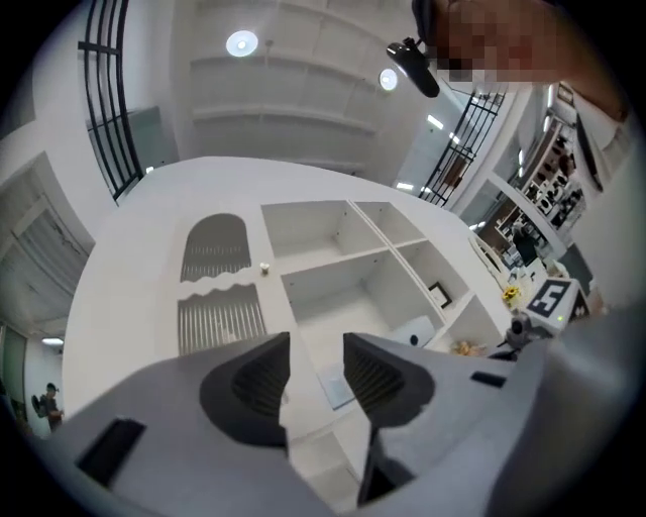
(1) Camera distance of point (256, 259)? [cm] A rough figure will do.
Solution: 36cm.
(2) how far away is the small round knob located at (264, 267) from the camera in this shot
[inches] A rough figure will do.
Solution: 13in.
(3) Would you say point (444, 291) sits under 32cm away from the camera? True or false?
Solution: False.
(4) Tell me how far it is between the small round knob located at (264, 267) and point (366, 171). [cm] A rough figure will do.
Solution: 656cm.
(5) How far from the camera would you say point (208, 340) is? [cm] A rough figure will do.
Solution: 23cm.
